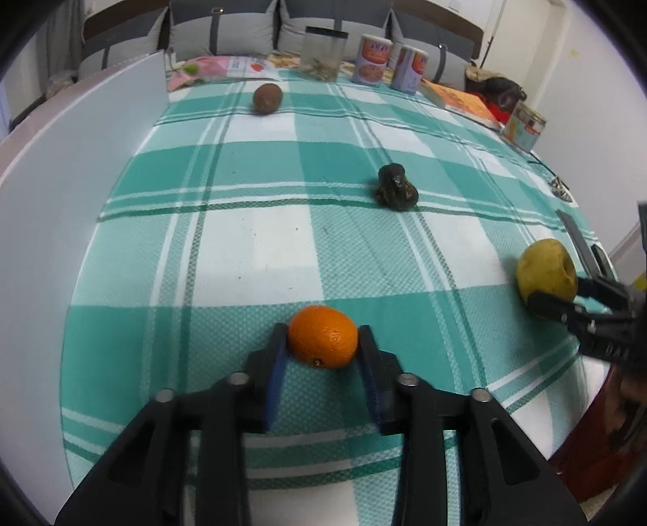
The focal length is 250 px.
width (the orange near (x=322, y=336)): 3.0 cm
